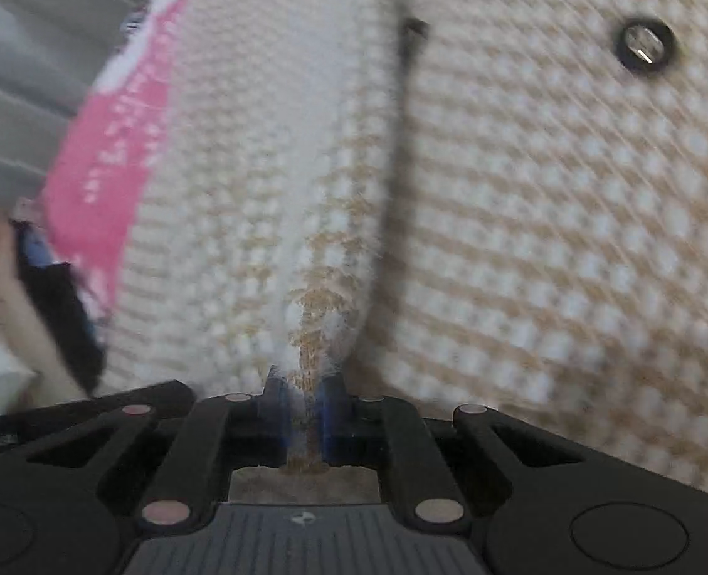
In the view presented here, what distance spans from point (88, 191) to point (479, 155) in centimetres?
35.6

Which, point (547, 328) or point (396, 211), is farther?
point (396, 211)

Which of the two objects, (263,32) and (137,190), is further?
(137,190)

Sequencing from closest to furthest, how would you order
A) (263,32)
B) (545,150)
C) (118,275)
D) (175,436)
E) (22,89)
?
1. (175,436)
2. (545,150)
3. (263,32)
4. (118,275)
5. (22,89)

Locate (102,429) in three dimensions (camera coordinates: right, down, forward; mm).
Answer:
(-44, 26, 73)

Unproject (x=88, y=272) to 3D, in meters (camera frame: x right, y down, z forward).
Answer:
(-0.215, -0.009, 0.344)

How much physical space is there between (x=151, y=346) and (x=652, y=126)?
270 millimetres

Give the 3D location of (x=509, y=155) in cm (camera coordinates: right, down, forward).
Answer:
(5.8, -4.7, 16.4)

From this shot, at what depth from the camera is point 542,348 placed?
0.14 metres

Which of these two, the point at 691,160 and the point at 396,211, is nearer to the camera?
the point at 691,160

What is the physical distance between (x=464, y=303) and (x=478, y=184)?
45 millimetres

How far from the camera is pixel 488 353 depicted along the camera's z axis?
154 mm

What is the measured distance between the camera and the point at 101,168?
1.209 feet

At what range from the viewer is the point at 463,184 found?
17.3 cm

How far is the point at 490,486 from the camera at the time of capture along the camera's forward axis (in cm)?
6.9

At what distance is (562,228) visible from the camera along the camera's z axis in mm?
148

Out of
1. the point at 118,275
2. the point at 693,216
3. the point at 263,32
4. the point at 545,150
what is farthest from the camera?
the point at 118,275

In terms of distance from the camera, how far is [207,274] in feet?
0.59

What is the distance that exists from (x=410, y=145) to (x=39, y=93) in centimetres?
117.1

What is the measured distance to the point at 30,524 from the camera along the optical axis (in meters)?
0.04

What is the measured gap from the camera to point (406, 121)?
0.637ft
